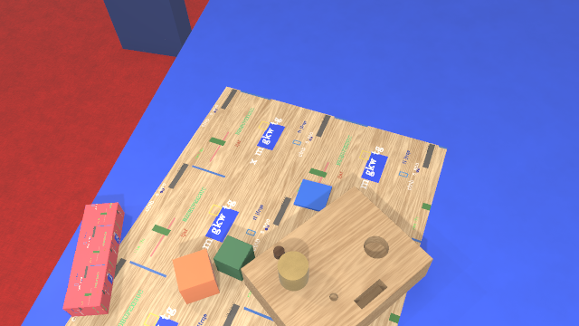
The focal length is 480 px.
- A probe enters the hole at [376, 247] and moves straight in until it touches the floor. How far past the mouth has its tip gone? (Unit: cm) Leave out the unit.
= 1.9
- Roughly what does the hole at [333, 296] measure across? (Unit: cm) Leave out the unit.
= 1.1
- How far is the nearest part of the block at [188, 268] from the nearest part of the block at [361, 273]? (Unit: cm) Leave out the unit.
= 3.7
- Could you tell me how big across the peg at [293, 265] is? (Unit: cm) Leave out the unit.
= 3.9
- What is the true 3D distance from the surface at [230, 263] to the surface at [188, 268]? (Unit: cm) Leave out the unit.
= 5.6
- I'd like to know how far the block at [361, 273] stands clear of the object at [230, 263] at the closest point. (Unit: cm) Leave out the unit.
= 0.7
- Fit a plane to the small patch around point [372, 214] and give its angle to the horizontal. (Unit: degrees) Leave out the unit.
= 0
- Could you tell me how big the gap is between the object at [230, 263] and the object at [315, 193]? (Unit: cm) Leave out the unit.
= 10.6
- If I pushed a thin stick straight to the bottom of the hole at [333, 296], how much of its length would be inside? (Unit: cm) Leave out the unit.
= 0.7
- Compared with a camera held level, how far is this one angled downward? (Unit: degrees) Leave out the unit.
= 54
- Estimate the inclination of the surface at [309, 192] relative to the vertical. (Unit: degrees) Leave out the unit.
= 90
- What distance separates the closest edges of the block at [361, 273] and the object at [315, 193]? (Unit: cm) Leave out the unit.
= 1.8
